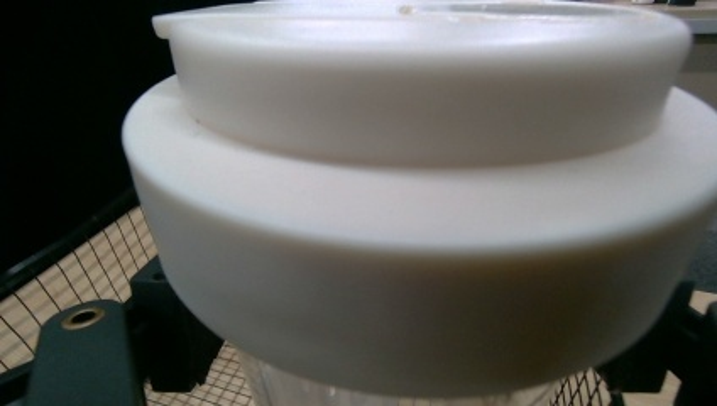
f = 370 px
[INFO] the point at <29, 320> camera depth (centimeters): 40.5
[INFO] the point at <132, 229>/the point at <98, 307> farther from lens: point at <132, 229>
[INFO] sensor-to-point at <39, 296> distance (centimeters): 43.5
